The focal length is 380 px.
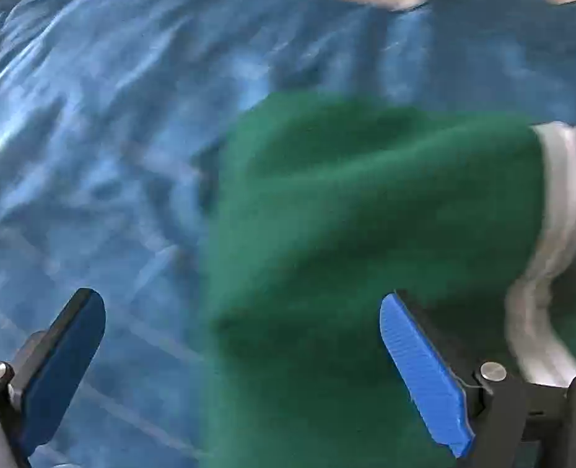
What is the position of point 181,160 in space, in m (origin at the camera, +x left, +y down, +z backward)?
(0.092, -0.063, -0.313)

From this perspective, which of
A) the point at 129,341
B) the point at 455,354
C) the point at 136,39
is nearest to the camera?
the point at 455,354

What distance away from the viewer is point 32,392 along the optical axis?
0.204 feet

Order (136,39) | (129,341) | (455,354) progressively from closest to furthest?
1. (455,354)
2. (129,341)
3. (136,39)

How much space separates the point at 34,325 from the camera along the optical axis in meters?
0.251

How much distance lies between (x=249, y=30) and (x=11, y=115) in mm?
282

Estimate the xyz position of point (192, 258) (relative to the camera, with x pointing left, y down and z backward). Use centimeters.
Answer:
(7.3, 2.0, -28.6)

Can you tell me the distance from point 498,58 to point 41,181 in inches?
21.01

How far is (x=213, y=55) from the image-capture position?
353 mm

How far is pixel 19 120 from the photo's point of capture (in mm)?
310

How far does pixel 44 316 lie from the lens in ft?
0.837

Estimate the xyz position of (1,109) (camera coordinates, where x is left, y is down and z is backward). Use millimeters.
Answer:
(314, -130, -313)

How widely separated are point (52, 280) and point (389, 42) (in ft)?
1.368

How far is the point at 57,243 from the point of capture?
277 mm

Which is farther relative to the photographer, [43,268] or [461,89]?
[461,89]

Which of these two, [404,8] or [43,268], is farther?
[404,8]

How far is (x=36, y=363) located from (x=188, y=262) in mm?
217

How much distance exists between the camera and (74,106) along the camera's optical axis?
12.63 inches

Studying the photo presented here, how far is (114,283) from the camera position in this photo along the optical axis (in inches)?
10.71

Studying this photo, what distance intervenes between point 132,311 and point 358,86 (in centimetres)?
29.2

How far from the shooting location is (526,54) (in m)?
0.395

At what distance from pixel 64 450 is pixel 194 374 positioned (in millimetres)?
124

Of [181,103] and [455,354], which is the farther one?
[181,103]
